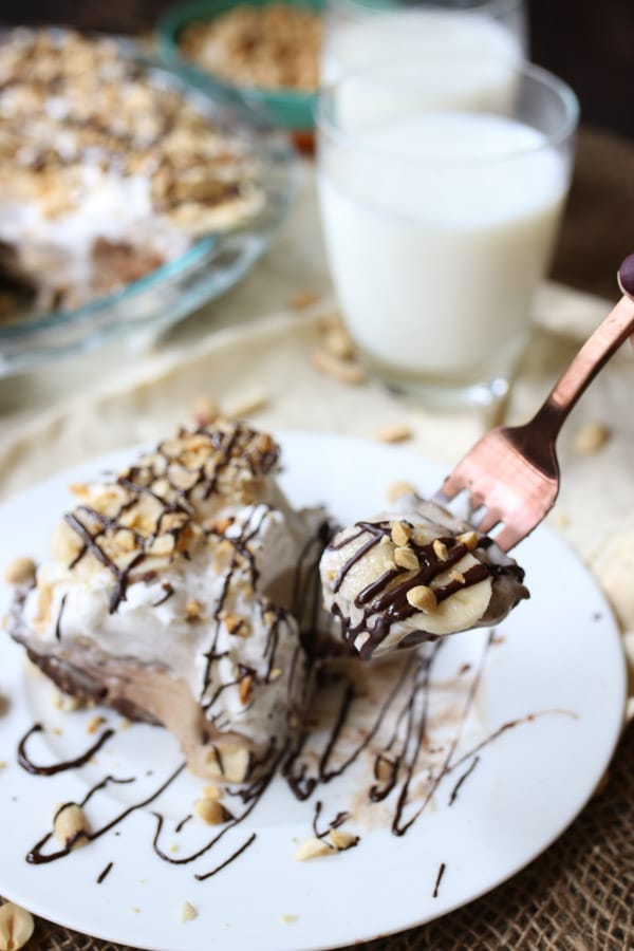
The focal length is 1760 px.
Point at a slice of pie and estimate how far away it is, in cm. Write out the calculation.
Pixel: (184, 597)
Endpoints: (171, 439), (200, 775)
Apparent span = √((200 - 171)² + (775 - 439)²) = 337 px
Actual span ≈ 8.7 cm
Distance = focal length × actual span / apparent span = 1760 × 8.7 / 337 = 45.4 cm
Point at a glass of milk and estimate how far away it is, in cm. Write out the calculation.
Pixel: (444, 219)
Endpoints: (431, 403), (450, 60)
Apparent span = √((450 - 431)² + (403 - 60)²) = 344 px
Actual span ≈ 11.4 cm
Distance = focal length × actual span / apparent span = 1760 × 11.4 / 344 = 58.3 cm
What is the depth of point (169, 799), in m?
0.443
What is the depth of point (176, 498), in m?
0.465
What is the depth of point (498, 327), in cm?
59.0
